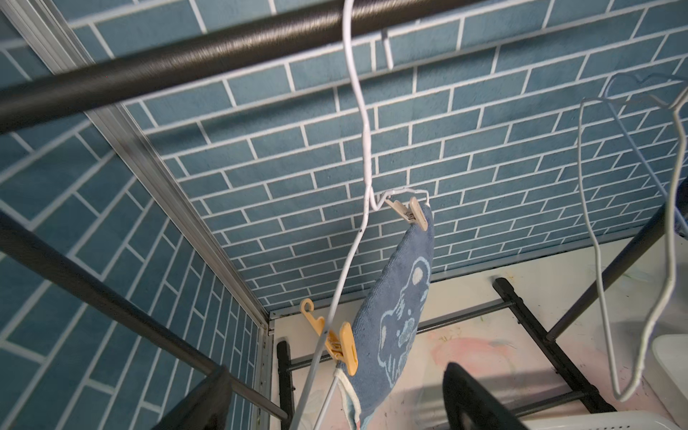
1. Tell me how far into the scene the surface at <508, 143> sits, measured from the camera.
46.1cm
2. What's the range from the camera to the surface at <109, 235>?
33.0cm
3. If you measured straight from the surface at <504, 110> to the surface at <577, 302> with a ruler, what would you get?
33.8cm
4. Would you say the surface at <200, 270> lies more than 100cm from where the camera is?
Nope
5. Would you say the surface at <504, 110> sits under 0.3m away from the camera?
Nope
